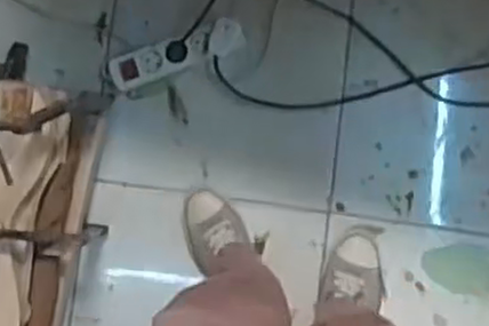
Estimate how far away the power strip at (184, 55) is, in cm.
130.9
